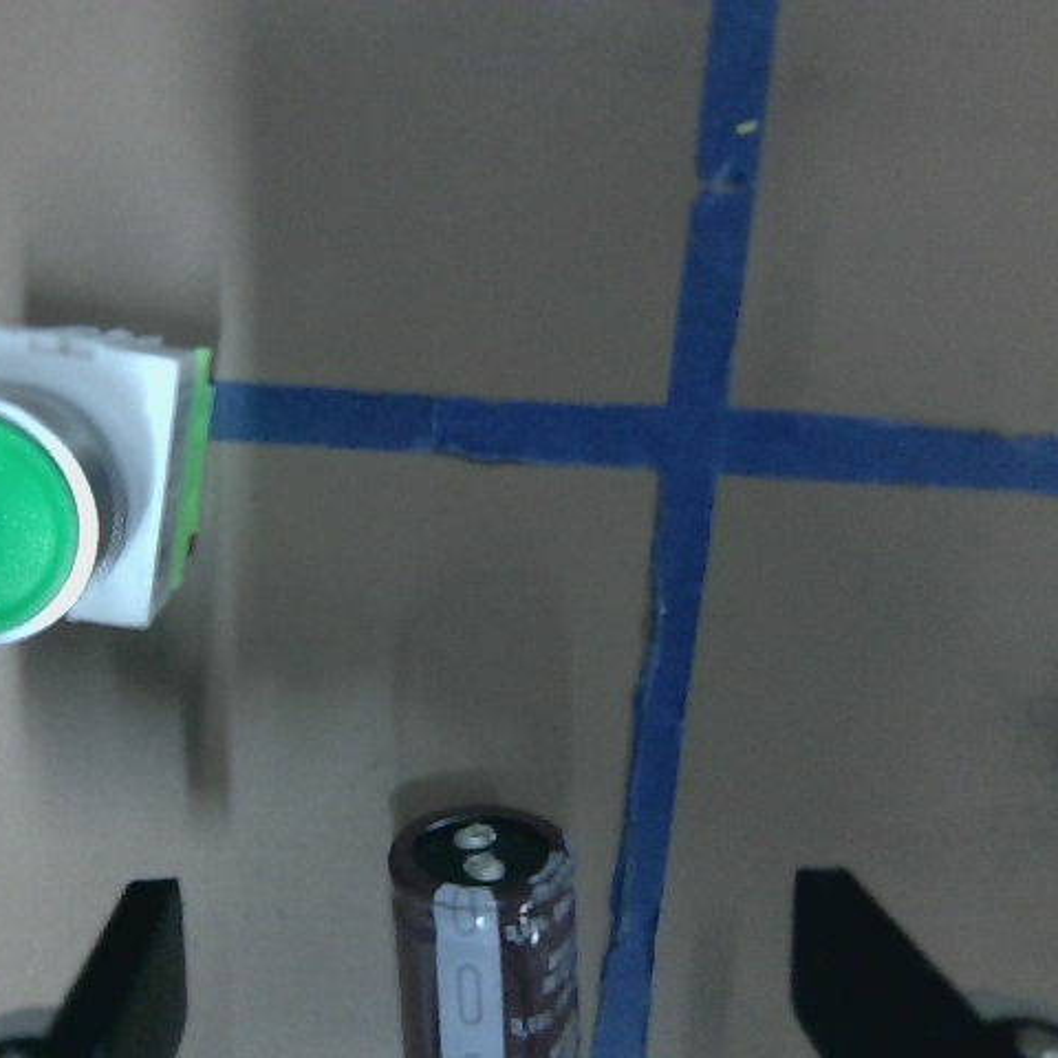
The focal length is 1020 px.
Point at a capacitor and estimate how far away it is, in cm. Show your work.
Location: (486, 898)
Endpoints: (398, 937), (574, 930)
Size in pixels = sqrt((574 - 398)**2 + (937 - 930)**2) = 176 px
True size ~ 2.8 cm
Depth = focal length * true size / size in pixels = 1020 * 2.8 / 176 = 16.2 cm
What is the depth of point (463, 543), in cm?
17.0
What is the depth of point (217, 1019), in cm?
18.9
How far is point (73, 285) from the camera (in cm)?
16.0
